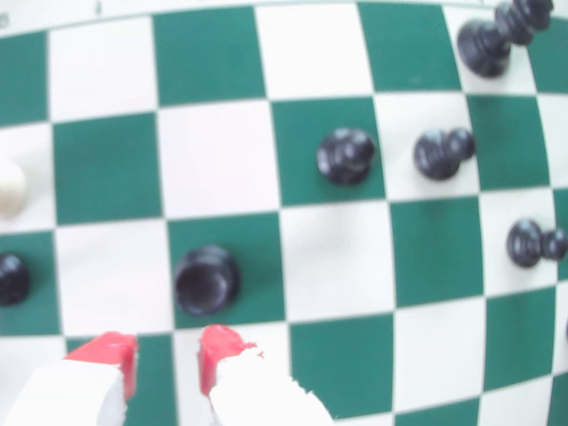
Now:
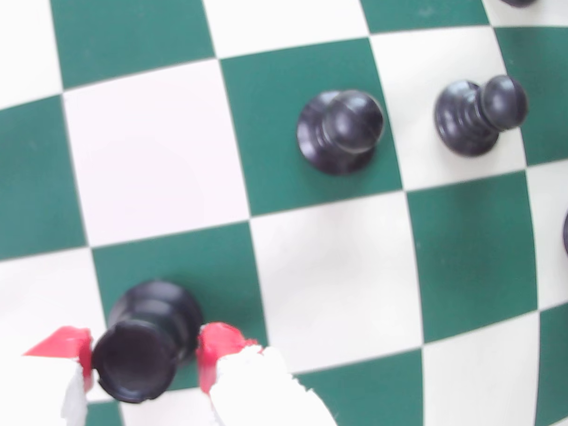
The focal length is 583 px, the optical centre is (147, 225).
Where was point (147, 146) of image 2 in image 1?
[214, 153]
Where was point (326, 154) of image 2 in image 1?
[335, 171]
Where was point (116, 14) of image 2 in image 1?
[199, 58]
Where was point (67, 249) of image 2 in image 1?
[148, 218]
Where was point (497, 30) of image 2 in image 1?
[468, 95]
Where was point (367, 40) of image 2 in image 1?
[371, 96]
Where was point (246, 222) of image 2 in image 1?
[276, 212]
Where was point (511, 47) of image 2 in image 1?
[476, 107]
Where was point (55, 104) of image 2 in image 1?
[151, 117]
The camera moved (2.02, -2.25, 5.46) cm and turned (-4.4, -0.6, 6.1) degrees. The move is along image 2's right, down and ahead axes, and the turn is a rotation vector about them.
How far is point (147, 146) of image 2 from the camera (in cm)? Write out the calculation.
In image 1: (214, 153)
Lens distortion: small
Without the rotation = (214, 153) rotated by (4.4, 0.6, -6.1) degrees = (211, 100)
Disparity in x = 211 - 147 = 64 px
Pixels from centre = 211 - 147 = 64 px
Depth = (focal length * move right - pixels from centre * move ahead) / disparity = (583 * 2.02 - 64 * 5.46) / 64 = (1177.66 - 349.44) / 64 = 828.22 / 64 = 12.9 cm
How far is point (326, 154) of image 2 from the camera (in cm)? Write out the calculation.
In image 1: (335, 171)
Lens distortion: too large to triangulate
Depth by eye: about 11.9 cm
